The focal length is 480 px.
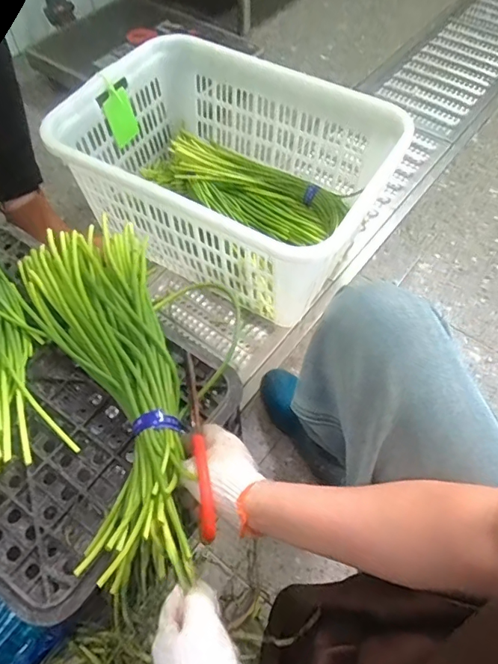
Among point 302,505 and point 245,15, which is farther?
point 245,15

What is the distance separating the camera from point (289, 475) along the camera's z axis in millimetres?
793

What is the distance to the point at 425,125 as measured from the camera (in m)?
1.317

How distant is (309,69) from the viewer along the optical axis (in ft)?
4.878

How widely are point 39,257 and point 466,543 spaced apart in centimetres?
61.5

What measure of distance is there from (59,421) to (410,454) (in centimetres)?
39.4

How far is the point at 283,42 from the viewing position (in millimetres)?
1482

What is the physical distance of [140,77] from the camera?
103.0 cm

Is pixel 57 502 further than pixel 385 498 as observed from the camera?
Yes

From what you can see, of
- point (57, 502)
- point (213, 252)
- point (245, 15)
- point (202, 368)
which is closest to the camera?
point (57, 502)

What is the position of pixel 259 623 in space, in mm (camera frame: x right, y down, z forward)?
(15, 413, 678)

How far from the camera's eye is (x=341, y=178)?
1.110 meters

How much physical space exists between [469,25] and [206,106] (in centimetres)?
113.2

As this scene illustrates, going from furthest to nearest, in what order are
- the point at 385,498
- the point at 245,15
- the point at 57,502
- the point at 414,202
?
the point at 245,15
the point at 414,202
the point at 57,502
the point at 385,498

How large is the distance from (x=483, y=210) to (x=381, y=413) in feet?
2.959

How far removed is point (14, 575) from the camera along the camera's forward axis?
480 millimetres

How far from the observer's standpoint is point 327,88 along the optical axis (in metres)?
0.891

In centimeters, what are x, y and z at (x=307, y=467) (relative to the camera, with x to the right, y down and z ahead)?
(9.7, 22.4, 79.1)

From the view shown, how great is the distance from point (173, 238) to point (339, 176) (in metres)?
0.458

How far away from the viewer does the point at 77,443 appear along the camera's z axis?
55.3 centimetres

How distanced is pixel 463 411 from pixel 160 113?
0.977 meters

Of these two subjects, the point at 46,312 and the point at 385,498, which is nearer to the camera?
the point at 385,498

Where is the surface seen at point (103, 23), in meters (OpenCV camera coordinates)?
(-0.423, -0.897, 1.395)
